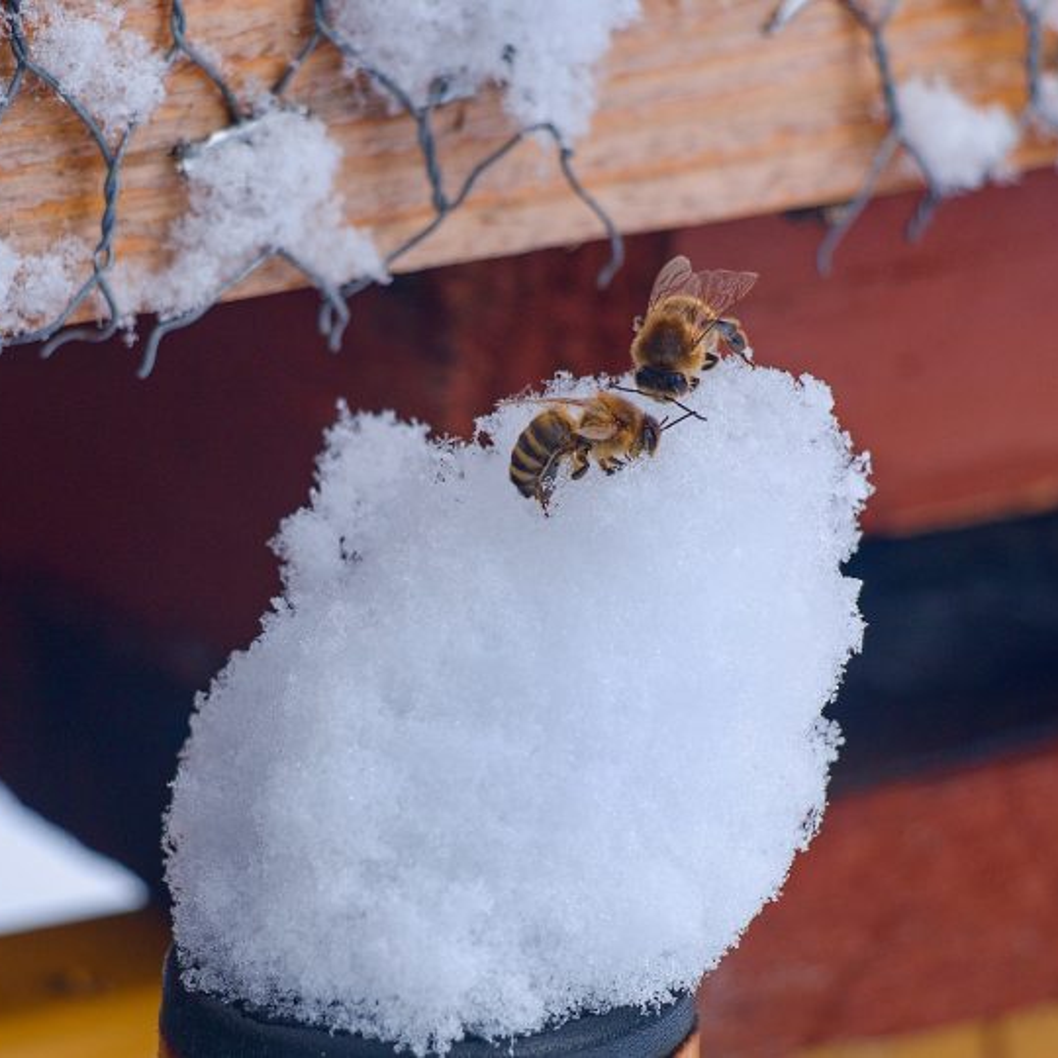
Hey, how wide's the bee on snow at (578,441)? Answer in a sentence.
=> In reality, the bee on snow at (578,441) is 0.6 centimetres wide.
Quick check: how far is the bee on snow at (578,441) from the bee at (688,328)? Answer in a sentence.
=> The straight-line distance between the bee on snow at (578,441) and the bee at (688,328) is 2.8 centimetres.
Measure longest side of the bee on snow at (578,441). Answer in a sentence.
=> The maximum extent of the bee on snow at (578,441) is roughly 1.1 centimetres.
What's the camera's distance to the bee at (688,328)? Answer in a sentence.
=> Measured from the camera, the bee at (688,328) is 22.4 centimetres away.
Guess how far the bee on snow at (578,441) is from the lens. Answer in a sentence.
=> In camera coordinates, the bee on snow at (578,441) has a depth of 20.0 centimetres.
